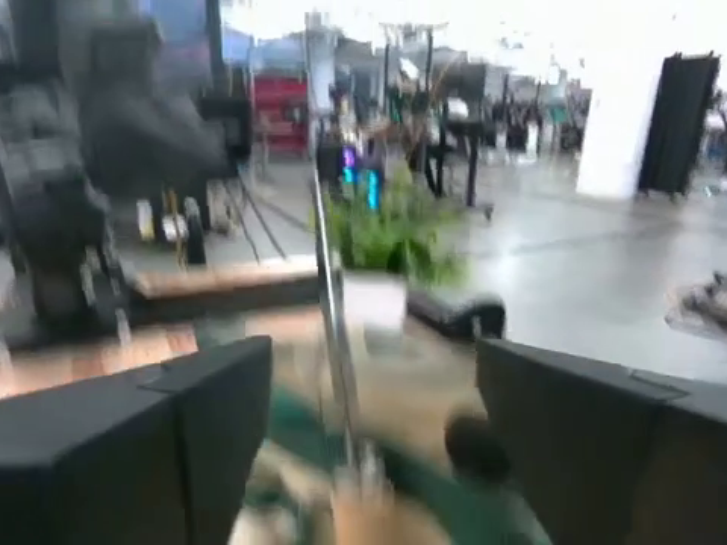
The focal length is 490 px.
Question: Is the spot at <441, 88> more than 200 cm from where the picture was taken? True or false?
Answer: True

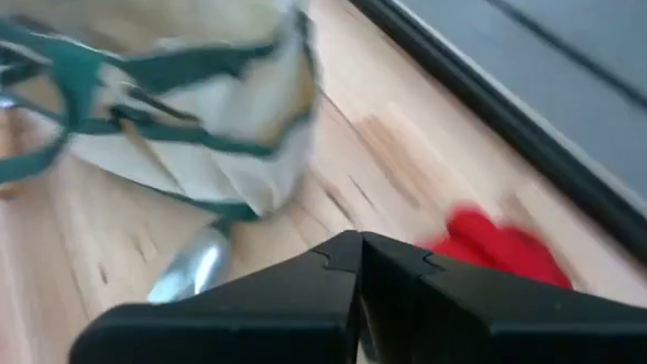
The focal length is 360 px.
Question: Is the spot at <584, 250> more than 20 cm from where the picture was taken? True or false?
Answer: True

